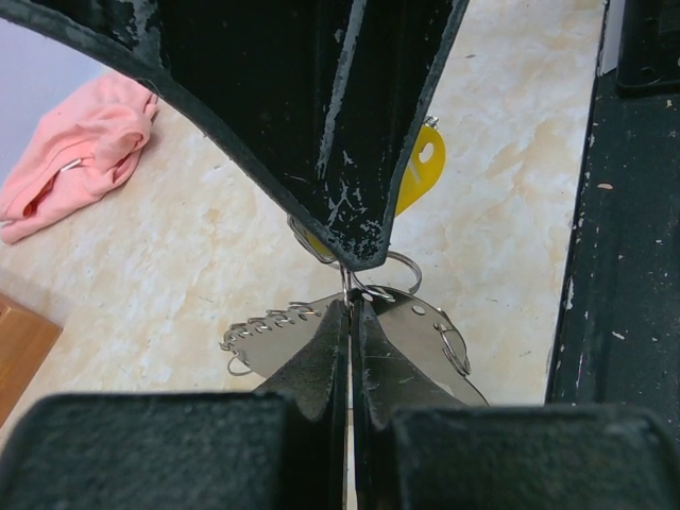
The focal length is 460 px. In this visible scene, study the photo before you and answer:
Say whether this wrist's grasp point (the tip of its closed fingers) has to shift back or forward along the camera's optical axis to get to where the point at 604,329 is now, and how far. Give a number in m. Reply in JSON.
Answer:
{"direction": "forward", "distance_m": 0.053}

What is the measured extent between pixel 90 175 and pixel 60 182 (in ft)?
0.168

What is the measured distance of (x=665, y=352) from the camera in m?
0.186

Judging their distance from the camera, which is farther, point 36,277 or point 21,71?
point 21,71

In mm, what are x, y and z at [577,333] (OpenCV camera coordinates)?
(109, 36, 207)

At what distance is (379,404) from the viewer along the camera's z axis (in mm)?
77

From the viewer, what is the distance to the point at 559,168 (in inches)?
10.00

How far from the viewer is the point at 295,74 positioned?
94 mm

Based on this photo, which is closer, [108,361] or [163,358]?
[163,358]

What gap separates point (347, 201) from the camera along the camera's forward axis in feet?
0.379

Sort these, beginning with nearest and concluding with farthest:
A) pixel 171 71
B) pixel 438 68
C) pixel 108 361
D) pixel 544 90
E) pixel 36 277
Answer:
pixel 171 71 → pixel 438 68 → pixel 544 90 → pixel 108 361 → pixel 36 277

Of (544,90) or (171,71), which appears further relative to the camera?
(544,90)

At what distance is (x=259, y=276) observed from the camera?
1.069 feet

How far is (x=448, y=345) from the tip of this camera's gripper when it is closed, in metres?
0.036

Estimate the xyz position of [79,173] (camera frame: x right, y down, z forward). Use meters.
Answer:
(-0.285, -0.089, 0.506)

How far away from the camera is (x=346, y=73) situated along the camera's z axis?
0.093 m

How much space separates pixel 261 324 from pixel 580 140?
0.203 m

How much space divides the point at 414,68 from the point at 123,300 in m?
0.360

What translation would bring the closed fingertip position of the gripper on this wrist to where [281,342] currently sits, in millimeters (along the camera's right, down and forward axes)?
(-30, 20, 56)

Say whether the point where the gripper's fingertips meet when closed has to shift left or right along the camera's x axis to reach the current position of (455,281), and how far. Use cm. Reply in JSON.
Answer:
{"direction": "right", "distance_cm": 5.9}

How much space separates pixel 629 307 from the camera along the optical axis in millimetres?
201

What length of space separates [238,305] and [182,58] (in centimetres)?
25.7

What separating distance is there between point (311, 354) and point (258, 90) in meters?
0.057

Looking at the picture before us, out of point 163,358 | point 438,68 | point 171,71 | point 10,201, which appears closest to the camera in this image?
point 171,71

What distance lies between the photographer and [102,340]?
0.376 meters

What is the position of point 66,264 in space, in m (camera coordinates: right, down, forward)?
(-0.275, 0.009, 0.467)

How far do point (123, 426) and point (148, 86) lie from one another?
0.061 meters
